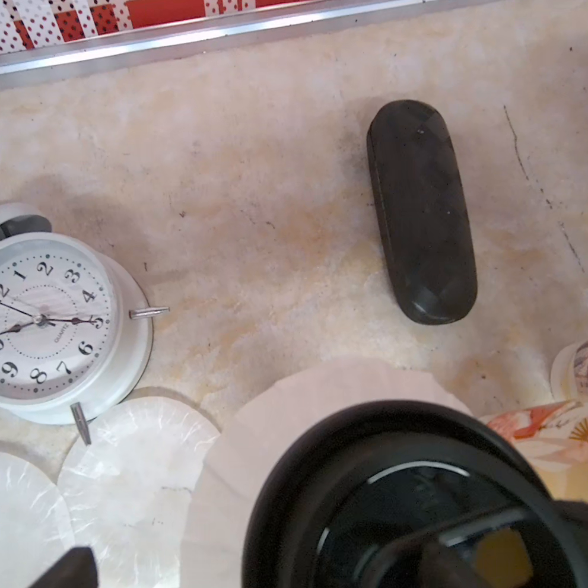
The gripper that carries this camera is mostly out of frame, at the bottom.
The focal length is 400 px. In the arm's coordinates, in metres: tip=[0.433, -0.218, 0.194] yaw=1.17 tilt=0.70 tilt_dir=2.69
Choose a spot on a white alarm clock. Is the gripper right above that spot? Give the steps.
White alarm clock: pixel (43, 326)
Going straight down, the gripper lands at: (255, 565)
Gap right in the image ≈ -0.124 m
Gap up in the image ≈ 0.093 m
Image right, in the arm's axes = (cos(yaw), sin(yaw)) = (cos(1.17), sin(1.17)) = (0.390, 0.921)
Image up, in the arm's axes = (-sin(yaw), cos(yaw)) = (-0.921, 0.390)
Move = gap right * image right + gap up * image up = -0.124 * (0.390, 0.921) + 0.093 * (-0.921, 0.390) = (-0.134, -0.078) m
Goal = tip + move = (0.433, -0.218) + (-0.134, -0.078) = (0.299, -0.296) m
Distance to move = sqrt((-0.134)^2 + (-0.078)^2) = 0.155 m
Lined up (within 0.02 m)? 0.155 >= 0.02, so no
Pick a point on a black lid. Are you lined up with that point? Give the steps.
Black lid: pixel (346, 477)
Going straight down, the gripper lands at: (255, 565)
Gap right in the image ≈ 0.022 m
Gap up in the image ≈ 0.019 m
Image right, in the arm's axes = (cos(yaw), sin(yaw)) = (cos(1.17), sin(1.17)) = (0.390, 0.921)
Image up, in the arm's axes = (-sin(yaw), cos(yaw)) = (-0.921, 0.390)
Move = gap right * image right + gap up * image up = 0.022 * (0.390, 0.921) + 0.019 * (-0.921, 0.390) = (-0.009, 0.028) m
Goal = tip + move = (0.433, -0.218) + (-0.009, 0.028) = (0.424, -0.190) m
Distance to move = sqrt((-0.009)^2 + 0.028^2) = 0.029 m
Lined up (within 0.02 m)? 0.029 >= 0.02, so no
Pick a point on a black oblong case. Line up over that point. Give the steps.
Black oblong case: pixel (419, 211)
Going straight down, the gripper lands at: (255, 565)
Gap right in the image ≈ 0.121 m
Gap up in the image ≈ 0.173 m
Image right, in the arm's axes = (cos(yaw), sin(yaw)) = (cos(1.17), sin(1.17)) = (0.390, 0.921)
Image up, in the arm's axes = (-sin(yaw), cos(yaw)) = (-0.921, 0.390)
Move = gap right * image right + gap up * image up = 0.121 * (0.390, 0.921) + 0.173 * (-0.921, 0.390) = (-0.112, 0.179) m
Goal = tip + move = (0.433, -0.218) + (-0.112, 0.179) = (0.321, -0.039) m
Distance to move = sqrt((-0.112)^2 + 0.179^2) = 0.211 m
Lined up to begin with (within 0.02 m)? 0.211 >= 0.02, so no
